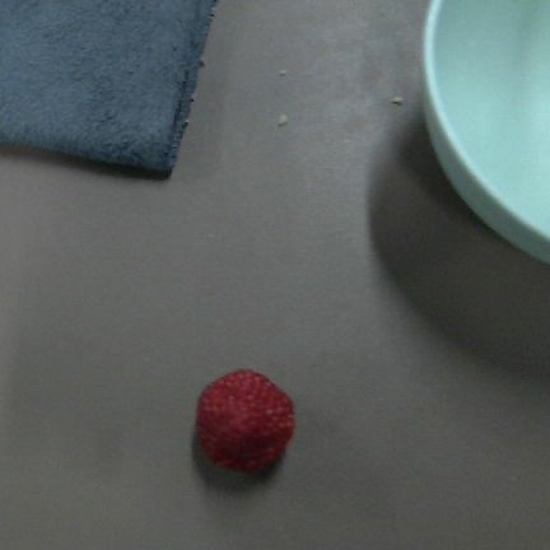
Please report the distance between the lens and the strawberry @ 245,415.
Maybe 17.8 centimeters.
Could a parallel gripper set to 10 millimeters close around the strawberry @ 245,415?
No
